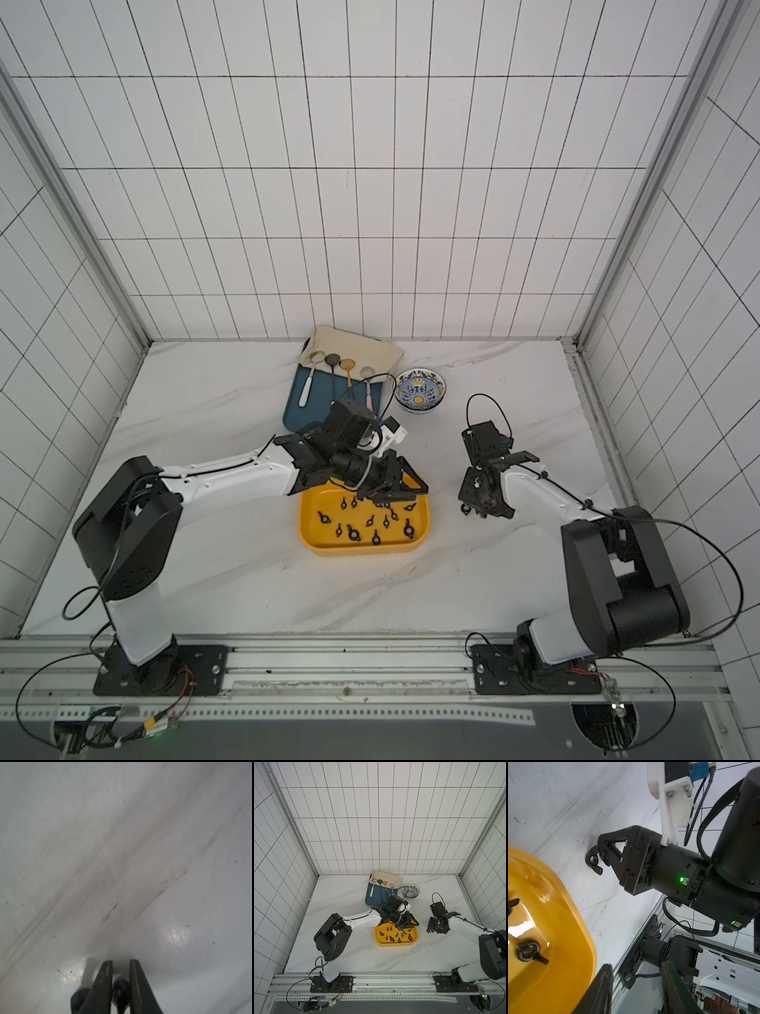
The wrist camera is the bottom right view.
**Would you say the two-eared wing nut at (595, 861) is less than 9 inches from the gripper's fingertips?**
yes

